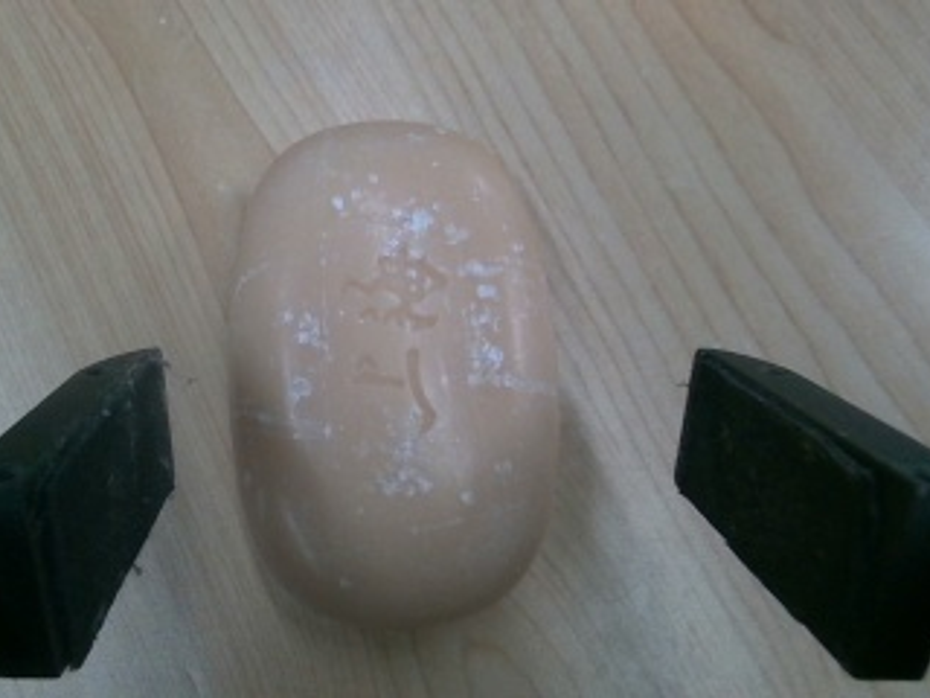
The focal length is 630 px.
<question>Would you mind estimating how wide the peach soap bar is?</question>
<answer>6 cm</answer>
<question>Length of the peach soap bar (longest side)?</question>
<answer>9 cm</answer>
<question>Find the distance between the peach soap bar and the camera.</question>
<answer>10 cm</answer>
